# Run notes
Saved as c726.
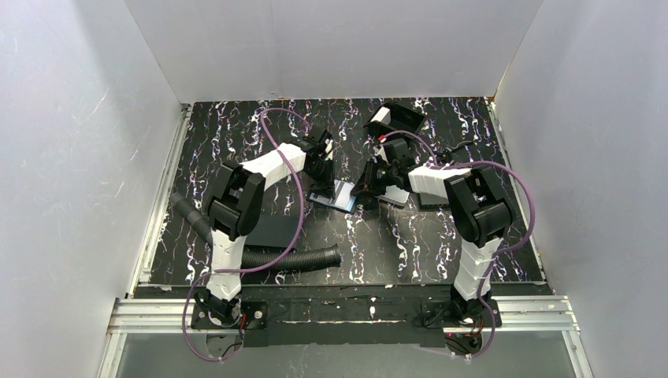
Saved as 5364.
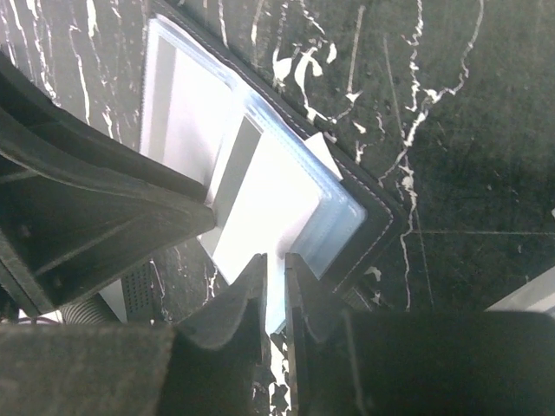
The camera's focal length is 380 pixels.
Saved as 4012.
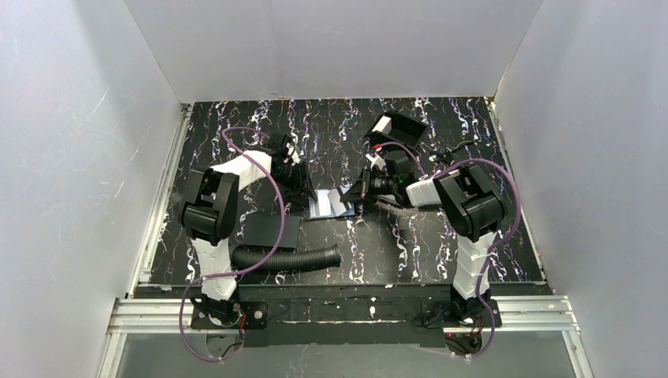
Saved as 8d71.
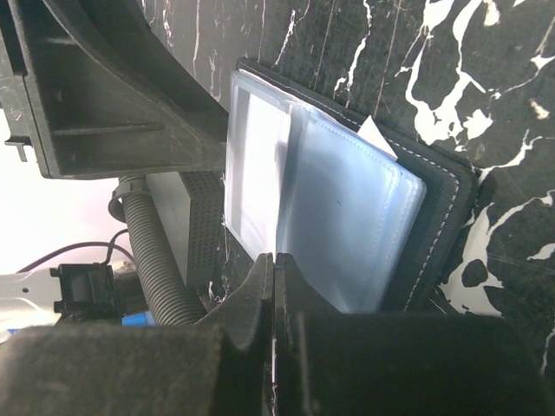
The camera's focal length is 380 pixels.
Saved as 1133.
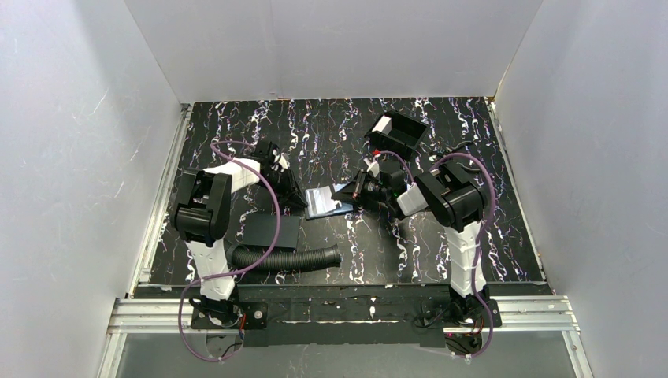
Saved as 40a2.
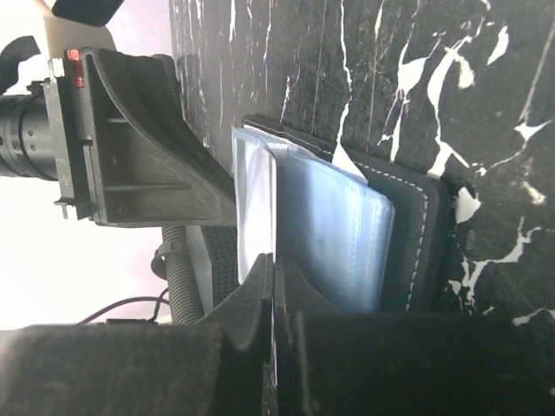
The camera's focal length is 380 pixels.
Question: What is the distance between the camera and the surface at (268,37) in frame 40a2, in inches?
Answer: Roughly 6.9 in.

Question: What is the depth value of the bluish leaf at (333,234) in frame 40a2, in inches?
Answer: The bluish leaf at (333,234) in frame 40a2 sits about 4.5 in away.

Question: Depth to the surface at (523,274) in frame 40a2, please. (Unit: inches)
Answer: Close to 2.6 in.

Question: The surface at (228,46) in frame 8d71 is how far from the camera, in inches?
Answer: Its depth is about 9.2 in.

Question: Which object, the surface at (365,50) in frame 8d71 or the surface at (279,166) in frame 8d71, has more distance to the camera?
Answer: The surface at (279,166) in frame 8d71 is further.

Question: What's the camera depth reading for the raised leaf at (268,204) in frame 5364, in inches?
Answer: About 6.5 in.

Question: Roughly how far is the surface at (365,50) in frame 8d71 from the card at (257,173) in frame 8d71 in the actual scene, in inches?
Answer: I'd say 3.2 in.

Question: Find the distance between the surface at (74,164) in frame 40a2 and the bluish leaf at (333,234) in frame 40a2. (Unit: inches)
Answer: The distance is about 6.7 in.

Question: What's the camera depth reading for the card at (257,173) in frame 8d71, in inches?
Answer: The camera is 7.5 in from the card at (257,173) in frame 8d71.

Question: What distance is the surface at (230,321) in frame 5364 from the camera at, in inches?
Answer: The depth is 3.1 in.

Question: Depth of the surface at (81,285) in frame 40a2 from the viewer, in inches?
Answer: Close to 30.0 in.

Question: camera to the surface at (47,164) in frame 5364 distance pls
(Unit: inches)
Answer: Estimated at 4.9 in.

